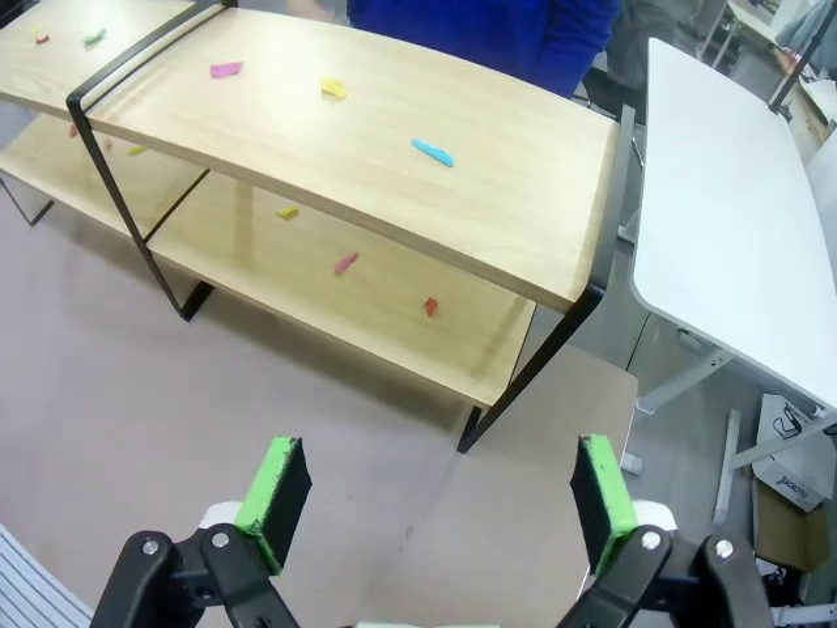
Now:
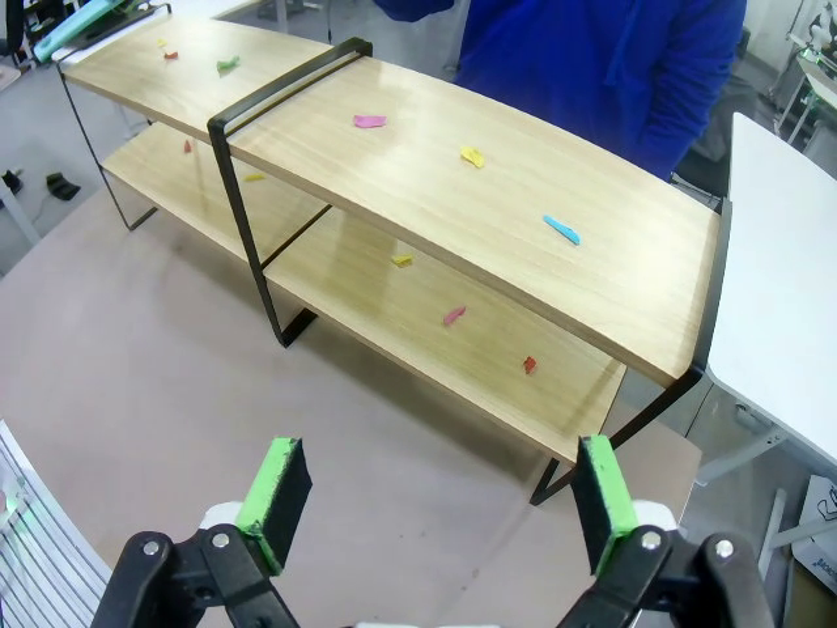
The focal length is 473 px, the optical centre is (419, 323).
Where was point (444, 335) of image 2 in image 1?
[338, 286]
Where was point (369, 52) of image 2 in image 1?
[235, 4]
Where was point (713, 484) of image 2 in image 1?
[661, 411]
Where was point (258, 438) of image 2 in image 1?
[171, 420]
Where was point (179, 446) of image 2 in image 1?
[98, 440]
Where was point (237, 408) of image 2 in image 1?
[148, 392]
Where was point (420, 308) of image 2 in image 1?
[309, 260]
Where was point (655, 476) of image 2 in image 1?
[590, 410]
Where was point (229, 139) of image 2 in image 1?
[88, 112]
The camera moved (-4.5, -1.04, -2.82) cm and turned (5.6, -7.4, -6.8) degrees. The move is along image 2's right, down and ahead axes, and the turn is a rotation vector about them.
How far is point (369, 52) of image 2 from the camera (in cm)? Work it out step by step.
Same point in image 1: (235, 4)
Lens distortion: too large to triangulate
Depth ~ 45.4 cm
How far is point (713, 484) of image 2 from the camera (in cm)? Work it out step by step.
Same point in image 1: (661, 411)
Lens distortion: too large to triangulate
Depth ~ 144.3 cm
